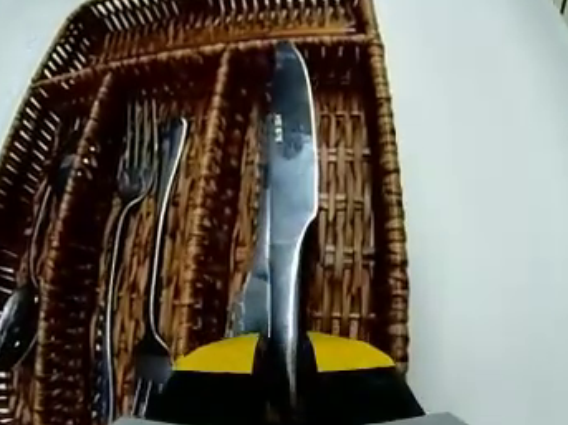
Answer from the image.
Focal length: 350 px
Can you tell how far the wicker tray near x=389, y=230 is from the camera (cm)? Digits only.
13.1
Along the viewing direction, how far away is the long white table near x=502, y=161 (cm)? Digits only.
18.3
Which sits further from the lens, the table knife near x=290, y=179 or the point at x=108, y=334?
point at x=108, y=334
Estimate the distance between the camera and the point at x=524, y=288. I need it in cm. Digits only.
15.7
